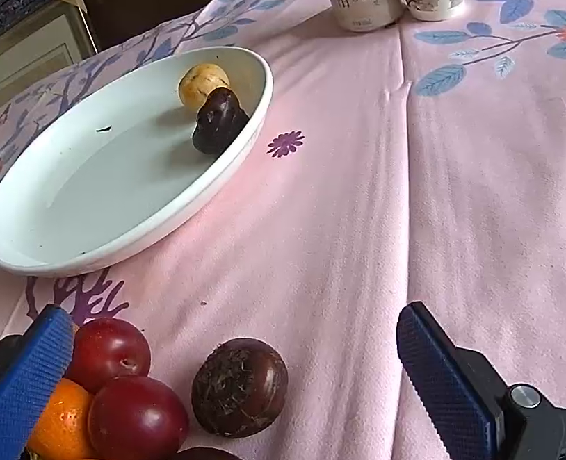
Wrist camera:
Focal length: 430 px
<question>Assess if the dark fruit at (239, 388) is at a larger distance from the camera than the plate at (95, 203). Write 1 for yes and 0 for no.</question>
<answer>0</answer>
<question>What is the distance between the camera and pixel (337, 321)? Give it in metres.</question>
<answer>0.181 m.</answer>
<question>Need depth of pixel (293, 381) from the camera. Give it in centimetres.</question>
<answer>16.9 cm.</answer>
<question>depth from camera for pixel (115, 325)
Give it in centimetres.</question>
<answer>18.2 cm.</answer>
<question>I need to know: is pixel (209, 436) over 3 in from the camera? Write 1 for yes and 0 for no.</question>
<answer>1</answer>
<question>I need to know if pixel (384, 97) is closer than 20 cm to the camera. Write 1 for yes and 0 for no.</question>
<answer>0</answer>
